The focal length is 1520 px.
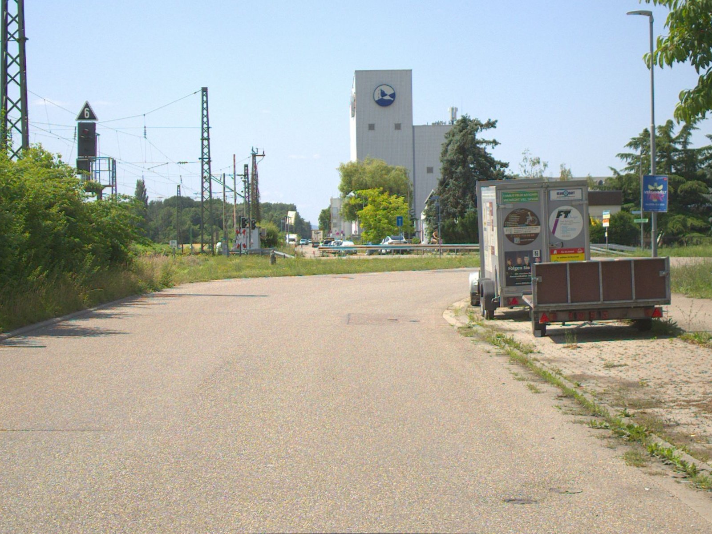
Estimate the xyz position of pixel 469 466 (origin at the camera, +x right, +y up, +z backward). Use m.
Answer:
(0.74, -1.30, -10.01)

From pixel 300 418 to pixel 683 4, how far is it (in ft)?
14.9

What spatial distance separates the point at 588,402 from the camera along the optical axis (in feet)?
46.1

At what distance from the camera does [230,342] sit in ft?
69.3

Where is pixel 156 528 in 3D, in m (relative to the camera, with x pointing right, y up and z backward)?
(-1.01, -1.32, -7.73)

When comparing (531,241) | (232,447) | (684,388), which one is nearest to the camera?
(232,447)

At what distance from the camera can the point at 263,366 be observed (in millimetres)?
17345

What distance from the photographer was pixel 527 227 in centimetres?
2645

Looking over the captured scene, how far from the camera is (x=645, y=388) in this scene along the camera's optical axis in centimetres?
1510

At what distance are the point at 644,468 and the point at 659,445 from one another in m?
1.07

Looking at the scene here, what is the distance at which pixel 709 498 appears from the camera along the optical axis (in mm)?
8922

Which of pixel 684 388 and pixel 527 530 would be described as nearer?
pixel 527 530

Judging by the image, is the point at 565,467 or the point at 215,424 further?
the point at 215,424

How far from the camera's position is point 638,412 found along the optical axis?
12.7 m

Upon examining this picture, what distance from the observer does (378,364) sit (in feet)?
58.7

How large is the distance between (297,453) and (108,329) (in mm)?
14063

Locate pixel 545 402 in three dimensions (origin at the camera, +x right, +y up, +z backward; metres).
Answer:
(1.73, -1.23, -13.96)

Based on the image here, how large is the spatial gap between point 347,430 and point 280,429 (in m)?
0.52

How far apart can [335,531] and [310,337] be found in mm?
14580

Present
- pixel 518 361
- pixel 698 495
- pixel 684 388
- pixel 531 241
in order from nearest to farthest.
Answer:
pixel 698 495 < pixel 684 388 < pixel 518 361 < pixel 531 241

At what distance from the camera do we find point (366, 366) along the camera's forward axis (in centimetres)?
1750

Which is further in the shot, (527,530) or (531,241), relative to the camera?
(531,241)

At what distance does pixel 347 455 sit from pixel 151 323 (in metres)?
15.3
